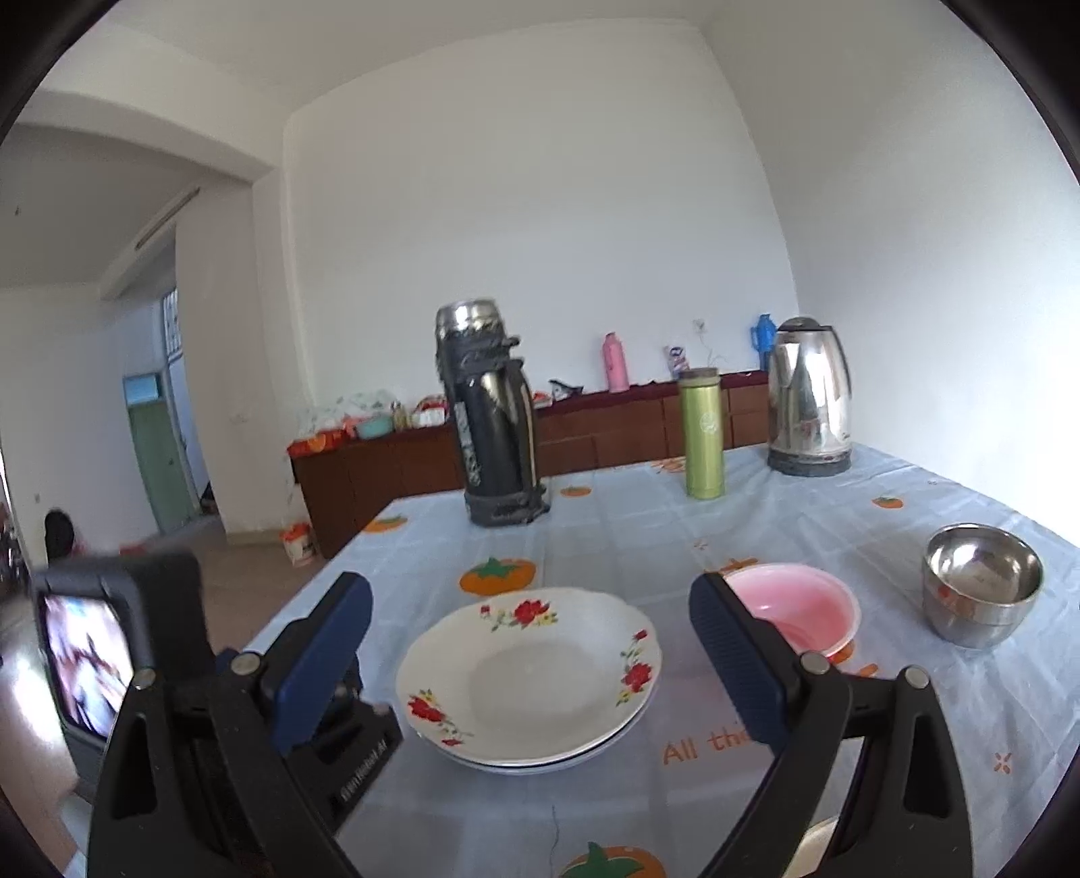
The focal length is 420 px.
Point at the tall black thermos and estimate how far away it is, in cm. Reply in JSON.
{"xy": [492, 418], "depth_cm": 57.9}
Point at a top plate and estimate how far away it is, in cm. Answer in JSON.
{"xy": [532, 674], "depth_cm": 27.5}
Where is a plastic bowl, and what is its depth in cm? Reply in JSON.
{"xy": [797, 609], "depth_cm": 25.1}
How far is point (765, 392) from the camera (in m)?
2.096
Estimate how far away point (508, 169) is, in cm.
228.3
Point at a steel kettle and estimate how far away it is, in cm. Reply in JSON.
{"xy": [811, 398], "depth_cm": 53.3}
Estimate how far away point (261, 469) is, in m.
3.016
